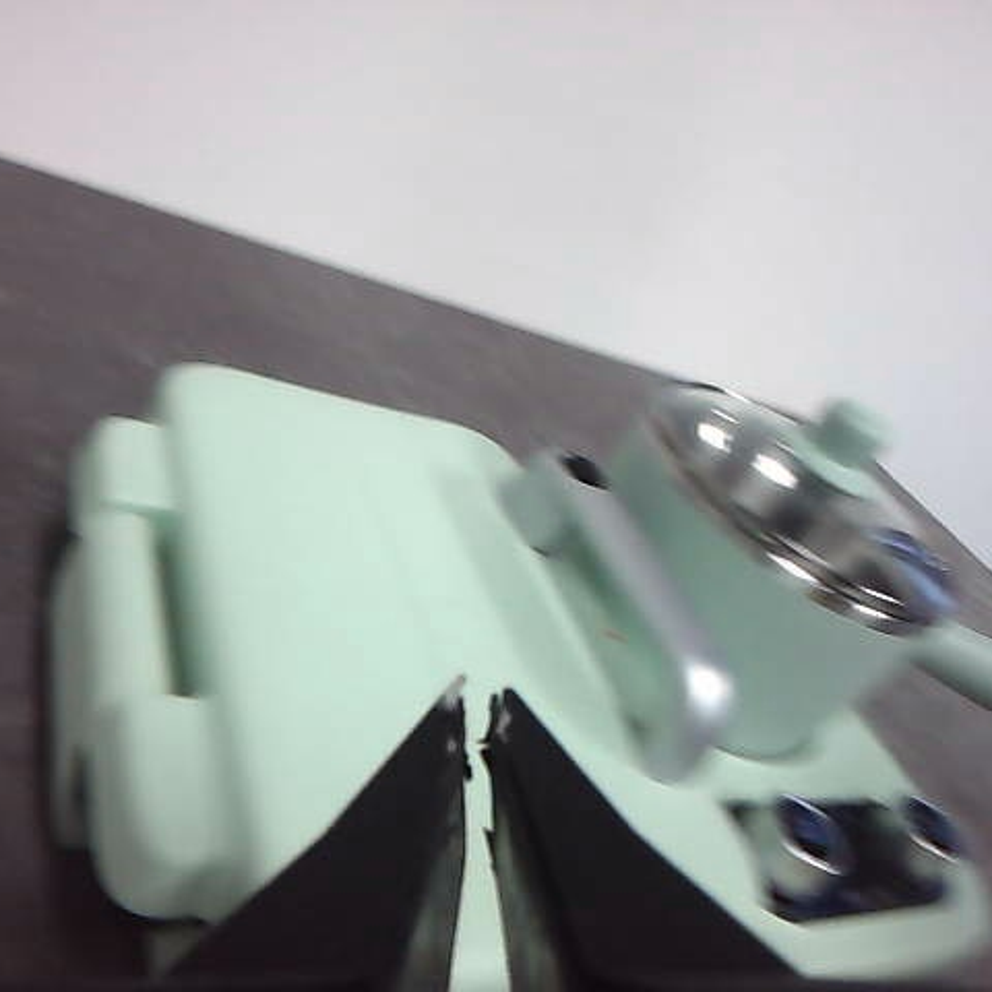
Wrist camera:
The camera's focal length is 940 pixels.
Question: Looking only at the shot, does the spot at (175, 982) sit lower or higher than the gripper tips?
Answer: Lower.

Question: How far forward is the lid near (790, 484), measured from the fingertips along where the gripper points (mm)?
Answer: 262 millimetres.

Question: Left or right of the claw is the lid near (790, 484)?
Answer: Right.

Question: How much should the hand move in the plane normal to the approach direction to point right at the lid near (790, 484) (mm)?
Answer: 128 millimetres right, then 61 millimetres down.

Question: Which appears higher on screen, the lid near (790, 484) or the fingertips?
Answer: The lid near (790, 484).

